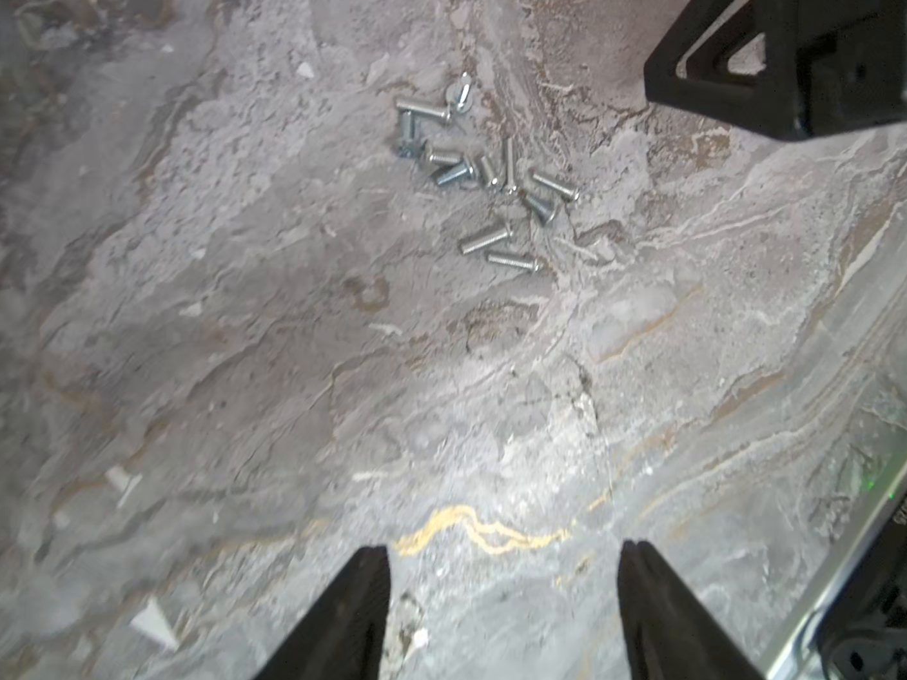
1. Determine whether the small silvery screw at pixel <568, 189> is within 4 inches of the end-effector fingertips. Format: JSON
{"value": false}
